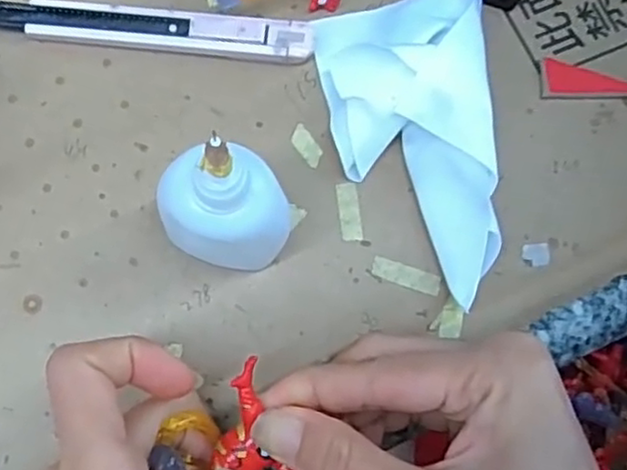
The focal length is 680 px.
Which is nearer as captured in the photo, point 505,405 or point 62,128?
point 505,405

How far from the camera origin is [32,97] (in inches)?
10.07

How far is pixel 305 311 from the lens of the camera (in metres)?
0.250

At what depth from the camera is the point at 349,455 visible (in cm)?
19.4

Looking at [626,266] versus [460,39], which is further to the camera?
[626,266]

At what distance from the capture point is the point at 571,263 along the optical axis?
10.45 inches

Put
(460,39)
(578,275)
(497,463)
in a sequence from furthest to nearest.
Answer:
(578,275) > (460,39) > (497,463)

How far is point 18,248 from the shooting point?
0.242 meters

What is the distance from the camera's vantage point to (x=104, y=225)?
9.73 inches

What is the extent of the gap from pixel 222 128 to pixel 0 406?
5.20 inches

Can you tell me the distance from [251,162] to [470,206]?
0.287ft

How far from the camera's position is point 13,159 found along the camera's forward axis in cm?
24.9

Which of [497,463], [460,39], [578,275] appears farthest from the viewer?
[578,275]

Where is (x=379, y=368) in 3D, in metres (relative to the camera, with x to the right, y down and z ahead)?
(0.019, 0.041, 0.208)

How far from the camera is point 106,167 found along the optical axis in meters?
0.252

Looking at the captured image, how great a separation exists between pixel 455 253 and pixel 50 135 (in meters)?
0.159

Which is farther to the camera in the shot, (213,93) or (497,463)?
(213,93)

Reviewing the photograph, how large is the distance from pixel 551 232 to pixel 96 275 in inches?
6.79

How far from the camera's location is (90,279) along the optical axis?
24.3cm

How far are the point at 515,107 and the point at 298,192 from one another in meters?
0.093

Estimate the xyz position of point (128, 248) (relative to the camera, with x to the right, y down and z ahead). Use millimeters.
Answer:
(-70, 5, 247)

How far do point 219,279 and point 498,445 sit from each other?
0.360 feet

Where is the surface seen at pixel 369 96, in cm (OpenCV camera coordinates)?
(1.9, -5.0, 25.0)
